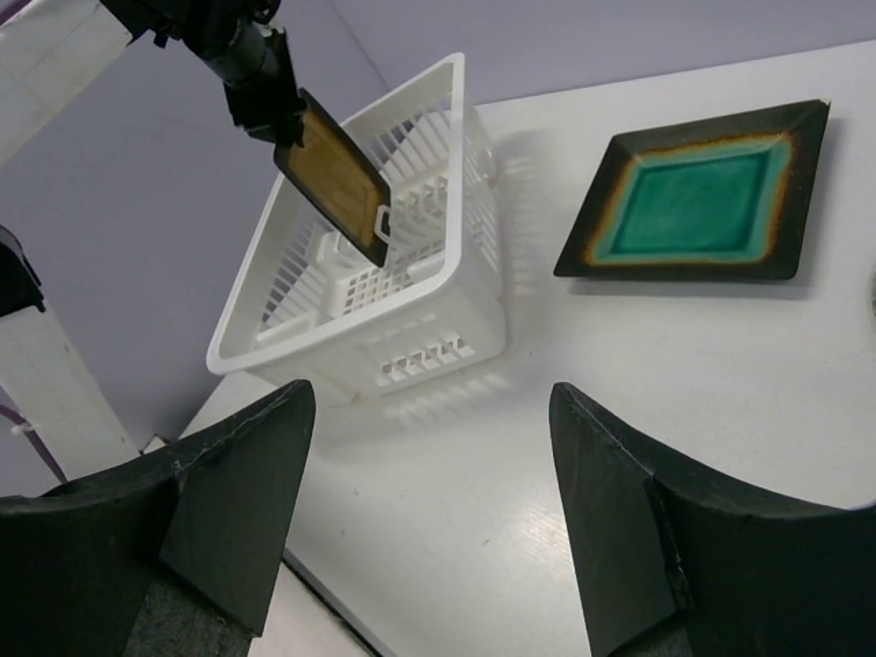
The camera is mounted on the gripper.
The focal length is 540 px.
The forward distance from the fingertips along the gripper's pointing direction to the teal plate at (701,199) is 33.2 cm.
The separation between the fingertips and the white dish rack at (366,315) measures 30.2 cm.
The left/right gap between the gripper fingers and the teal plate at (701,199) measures 23.8 cm right.
